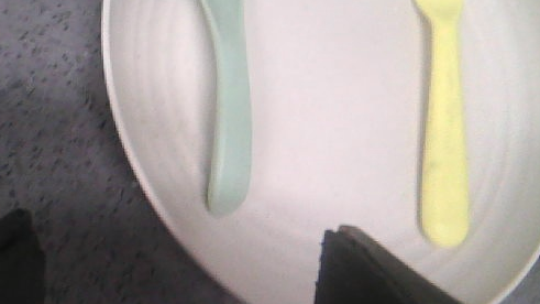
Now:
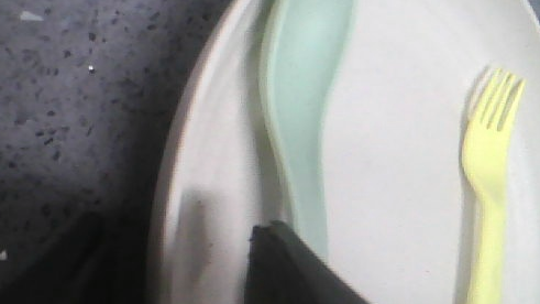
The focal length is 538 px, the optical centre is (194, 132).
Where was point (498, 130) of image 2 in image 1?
out of view
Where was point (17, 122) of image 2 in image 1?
[36, 12]
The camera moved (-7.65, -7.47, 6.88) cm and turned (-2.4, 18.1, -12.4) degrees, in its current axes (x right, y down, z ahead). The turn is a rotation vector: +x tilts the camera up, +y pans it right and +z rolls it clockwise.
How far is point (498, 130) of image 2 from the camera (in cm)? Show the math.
Same point in image 1: out of view, so can't triangulate
Depth ≈ 22.9 cm
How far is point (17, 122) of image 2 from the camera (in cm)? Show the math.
Same point in image 1: (36, 12)
Lens distortion: small
With the camera's turn undone = (36, 12) rotated by (2.4, -18.1, 12.4) degrees = (-137, -89)
Shift in y = -89 - 122 = -211 px
Pixels from centre = -89 - 132 = -221 px
Depth = (focal length * move down - pixels from centre * move ahead) / shift = (538 * (-7.47) - (-221) * 6.88) / (-211) = (-4018.86 - (-1520.48)) / (-211) = -2498.38 / (-211) = 11.8 cm
